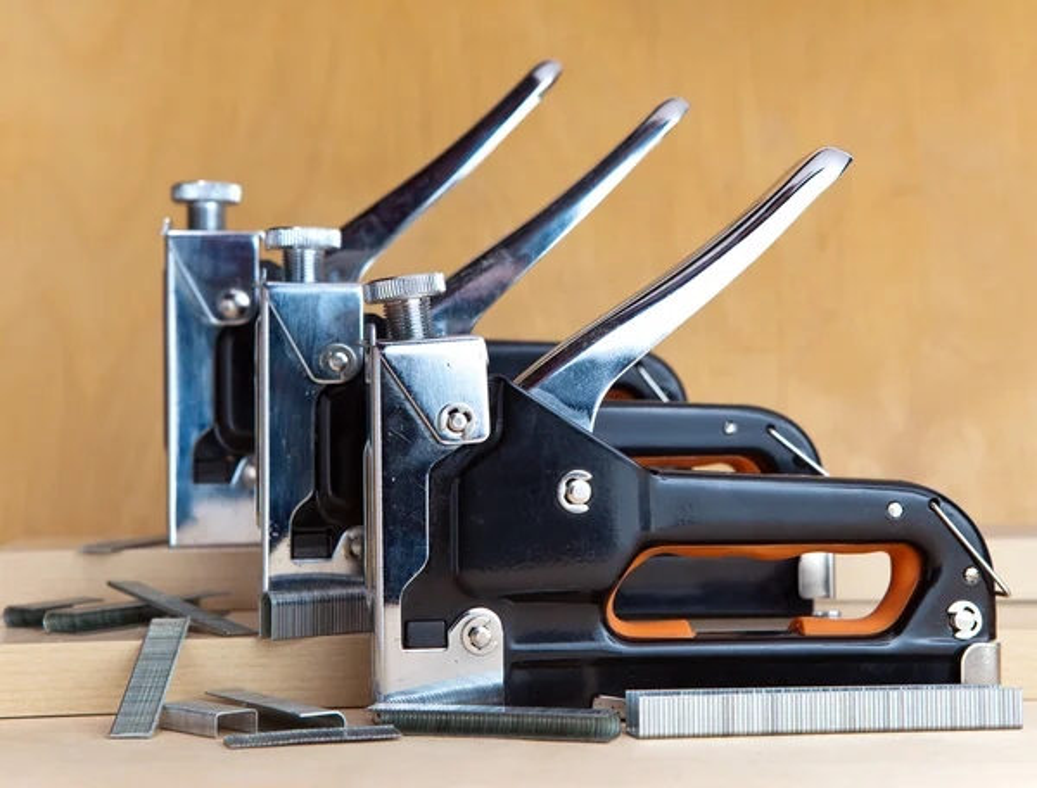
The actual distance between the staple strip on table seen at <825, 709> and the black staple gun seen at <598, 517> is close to 7 centimetres.
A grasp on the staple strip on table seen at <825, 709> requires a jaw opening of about 1 centimetre.
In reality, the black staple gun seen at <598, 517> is 16 centimetres wide.
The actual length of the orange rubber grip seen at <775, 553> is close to 8 centimetres.
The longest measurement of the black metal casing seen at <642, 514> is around 15 centimetres.
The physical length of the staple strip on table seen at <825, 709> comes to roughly 10 centimetres.
